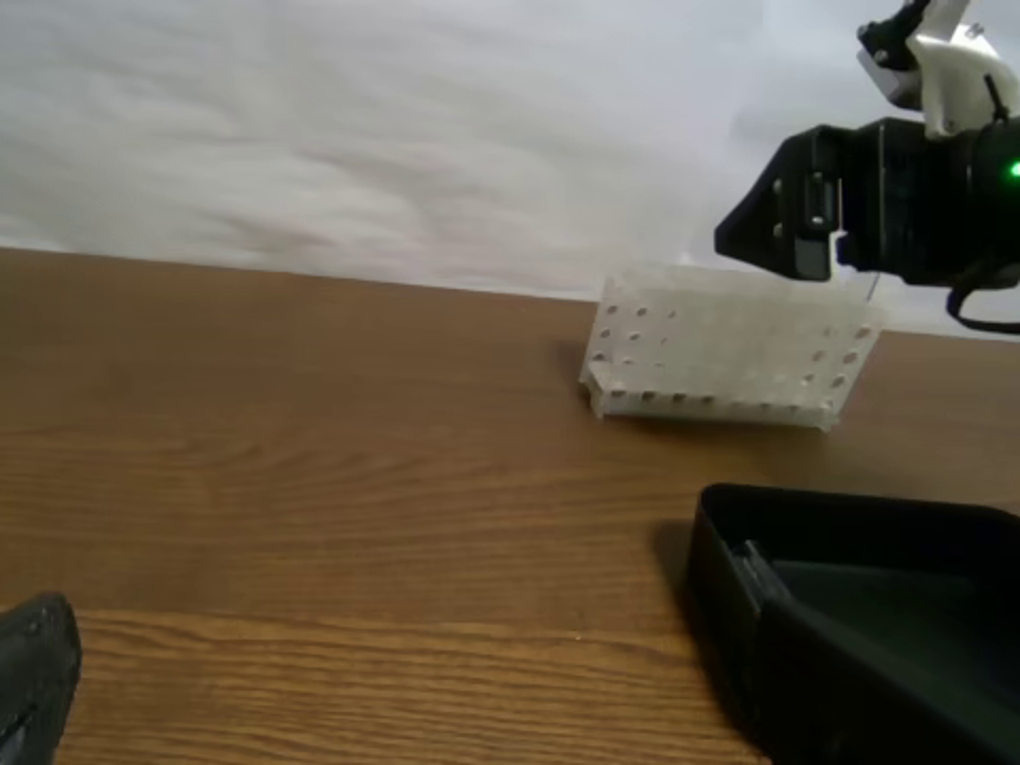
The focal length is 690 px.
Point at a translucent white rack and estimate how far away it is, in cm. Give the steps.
Position in the image: (736, 347)
Edges: (591, 338), (867, 353)
Size in the image = √((867 - 591)² + (353 - 338)²) = 276 px
Real size ≈ 18.5 cm
Depth = focal length · real size / size in the image = 690 · 18.5 / 276 = 46.2 cm
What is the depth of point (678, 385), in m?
0.47
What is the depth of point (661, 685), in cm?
29.4
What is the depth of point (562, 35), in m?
0.53
